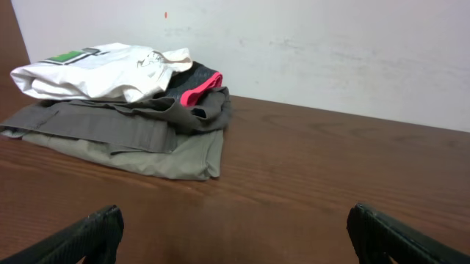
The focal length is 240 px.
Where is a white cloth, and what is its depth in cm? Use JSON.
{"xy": [110, 72], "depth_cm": 34.1}
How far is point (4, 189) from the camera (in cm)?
28.2
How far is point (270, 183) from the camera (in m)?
0.36
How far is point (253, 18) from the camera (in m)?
0.53
